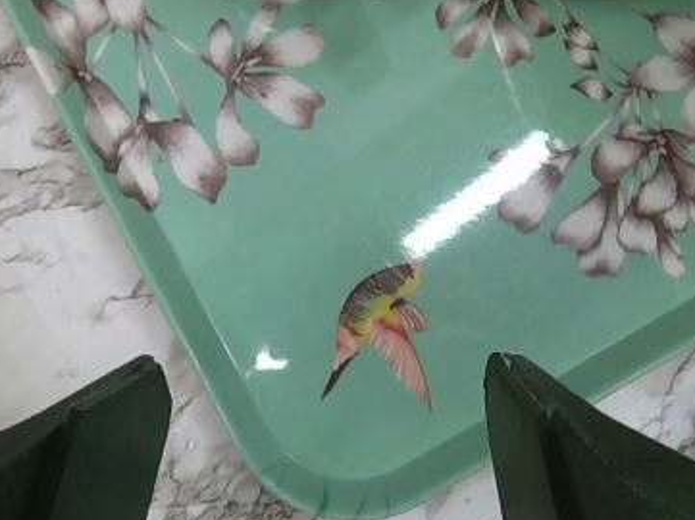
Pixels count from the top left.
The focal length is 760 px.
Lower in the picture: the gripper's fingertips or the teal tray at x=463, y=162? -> the gripper's fingertips
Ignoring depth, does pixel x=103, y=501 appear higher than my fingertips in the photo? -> no
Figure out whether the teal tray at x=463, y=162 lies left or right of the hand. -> right
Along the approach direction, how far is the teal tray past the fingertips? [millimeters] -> 131 millimetres
